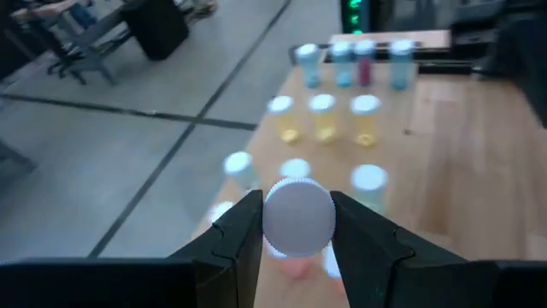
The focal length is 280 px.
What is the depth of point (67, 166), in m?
2.150
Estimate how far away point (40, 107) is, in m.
3.003
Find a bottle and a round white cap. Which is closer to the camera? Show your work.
Bottle: at (365, 103), depth ≈ 29.1 cm
Round white cap: at (299, 213), depth ≈ 9.5 cm
Comparison: 9.5 < 29.1
Answer: round white cap
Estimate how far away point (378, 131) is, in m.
0.339
